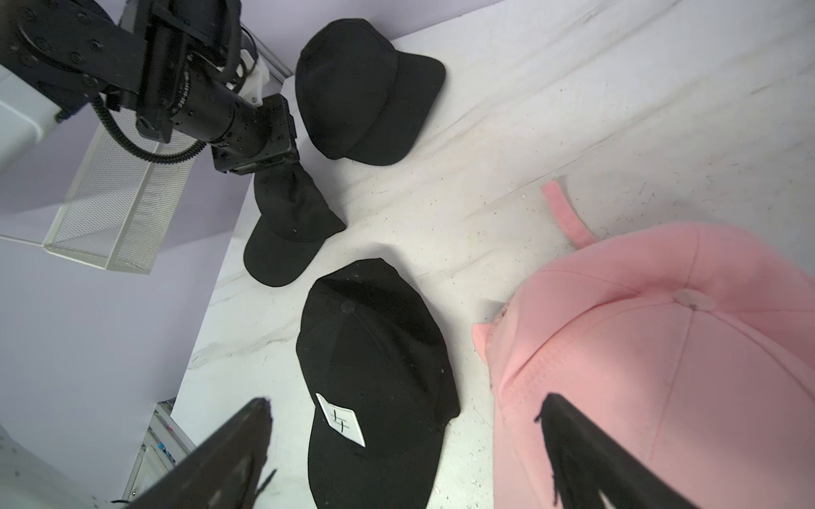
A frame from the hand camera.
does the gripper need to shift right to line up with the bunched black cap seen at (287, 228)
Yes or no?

no

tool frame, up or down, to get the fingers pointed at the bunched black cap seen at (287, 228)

Down.

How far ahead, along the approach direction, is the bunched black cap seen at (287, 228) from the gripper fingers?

Approximately 32.6 cm.

